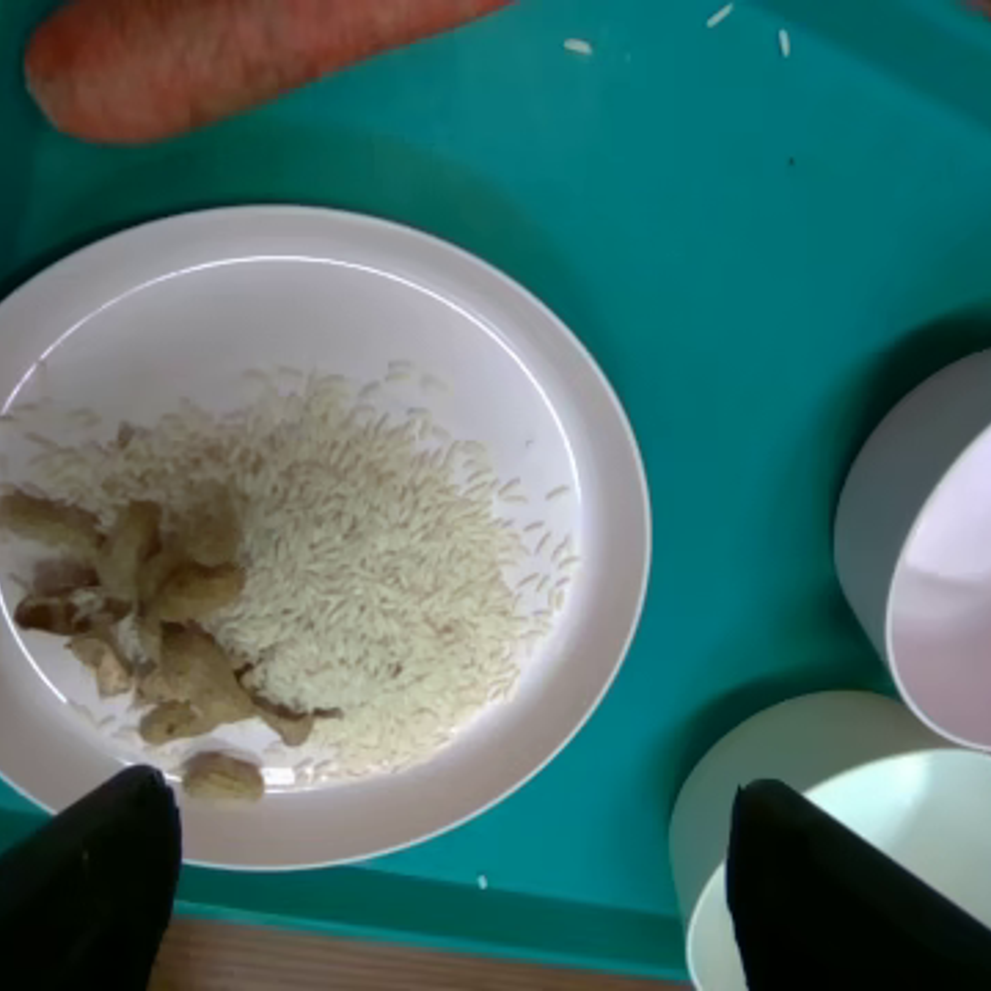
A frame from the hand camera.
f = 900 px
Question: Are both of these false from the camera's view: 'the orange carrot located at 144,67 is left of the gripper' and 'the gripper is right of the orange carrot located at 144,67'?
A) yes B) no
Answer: B) no

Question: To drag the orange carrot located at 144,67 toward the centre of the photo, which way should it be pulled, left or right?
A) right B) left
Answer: A) right

